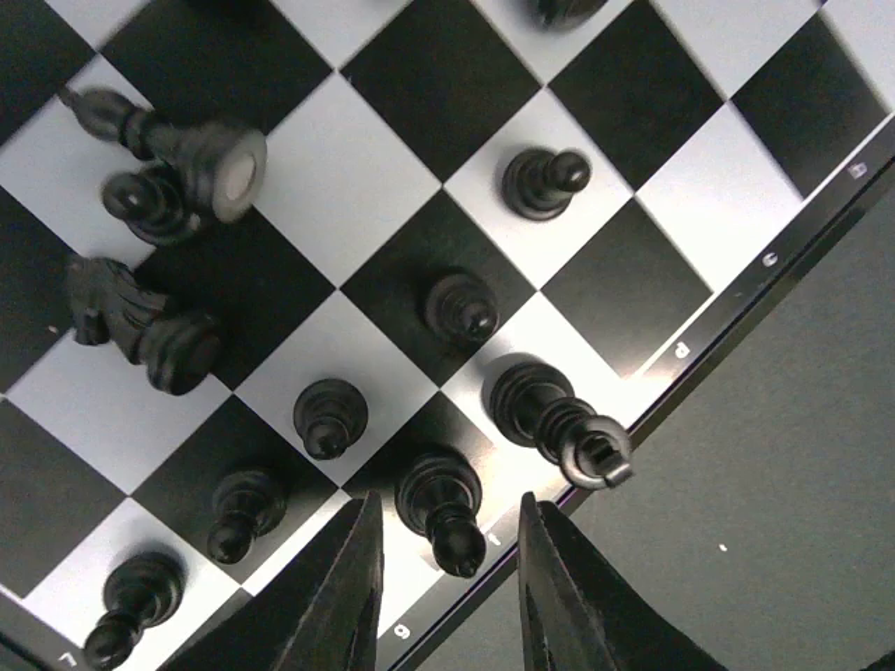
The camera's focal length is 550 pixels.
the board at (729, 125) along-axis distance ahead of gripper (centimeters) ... 6.5
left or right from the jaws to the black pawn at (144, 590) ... left
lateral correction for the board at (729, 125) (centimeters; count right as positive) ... +6.4
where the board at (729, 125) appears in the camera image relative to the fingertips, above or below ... above
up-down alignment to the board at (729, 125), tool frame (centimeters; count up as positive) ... +6.2
